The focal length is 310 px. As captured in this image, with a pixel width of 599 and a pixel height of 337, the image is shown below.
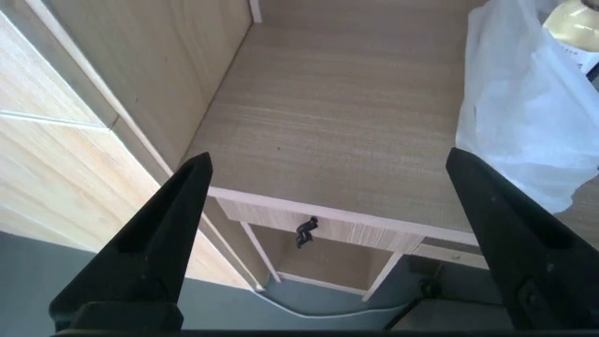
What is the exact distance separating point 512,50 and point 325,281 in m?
0.736

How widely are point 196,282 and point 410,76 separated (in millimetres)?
915

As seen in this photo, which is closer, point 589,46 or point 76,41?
point 76,41

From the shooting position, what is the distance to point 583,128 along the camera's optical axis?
243mm

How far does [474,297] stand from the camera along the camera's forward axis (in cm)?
93.4

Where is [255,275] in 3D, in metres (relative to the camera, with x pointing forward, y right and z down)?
(0.856, -0.120, 0.286)

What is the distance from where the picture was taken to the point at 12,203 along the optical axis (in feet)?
1.917

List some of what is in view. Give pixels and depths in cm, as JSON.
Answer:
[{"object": "bag", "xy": [524, 122], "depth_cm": 26.6}]

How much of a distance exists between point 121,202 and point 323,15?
0.460 meters

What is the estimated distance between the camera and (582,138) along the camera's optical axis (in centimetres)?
24.4

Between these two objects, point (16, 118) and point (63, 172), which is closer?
point (16, 118)

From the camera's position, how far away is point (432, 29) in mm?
513

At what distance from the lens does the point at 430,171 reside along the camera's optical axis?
14.50 inches

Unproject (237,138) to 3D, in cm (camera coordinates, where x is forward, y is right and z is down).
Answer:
(40.5, -8.2, -4.9)

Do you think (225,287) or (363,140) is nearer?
(363,140)

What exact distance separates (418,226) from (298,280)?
690 mm

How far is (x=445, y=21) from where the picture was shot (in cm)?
52.4

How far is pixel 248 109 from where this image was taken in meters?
0.432
